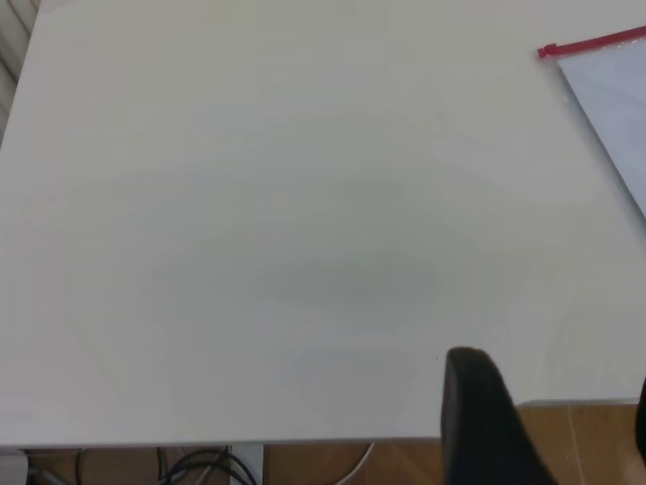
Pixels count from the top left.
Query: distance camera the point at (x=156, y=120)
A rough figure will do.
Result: 57 cm
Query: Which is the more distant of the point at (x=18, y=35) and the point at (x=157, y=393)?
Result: the point at (x=18, y=35)
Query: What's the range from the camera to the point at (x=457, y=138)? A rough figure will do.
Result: 55 cm
